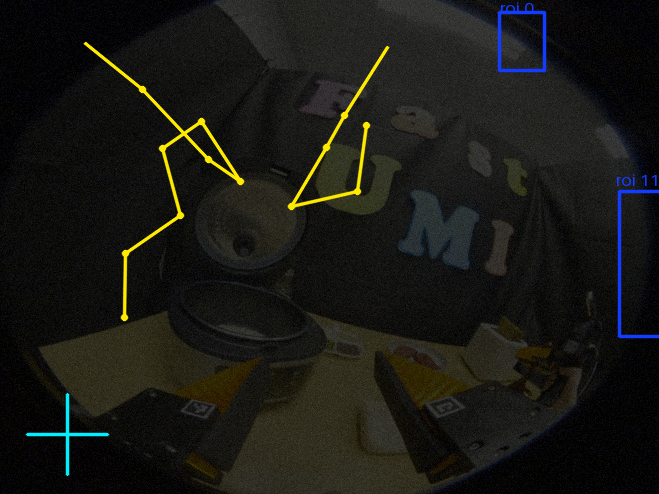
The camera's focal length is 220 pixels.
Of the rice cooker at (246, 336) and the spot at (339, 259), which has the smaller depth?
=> the rice cooker at (246, 336)
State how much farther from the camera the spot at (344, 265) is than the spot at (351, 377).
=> 474 mm
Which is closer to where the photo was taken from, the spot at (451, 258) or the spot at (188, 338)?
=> the spot at (188, 338)
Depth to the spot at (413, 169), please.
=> 907 mm
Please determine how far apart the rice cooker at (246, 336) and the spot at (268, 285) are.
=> 246 mm
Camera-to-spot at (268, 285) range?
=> 449 mm
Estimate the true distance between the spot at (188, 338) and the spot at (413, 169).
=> 1047 mm
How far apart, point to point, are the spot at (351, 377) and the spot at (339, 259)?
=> 541 mm
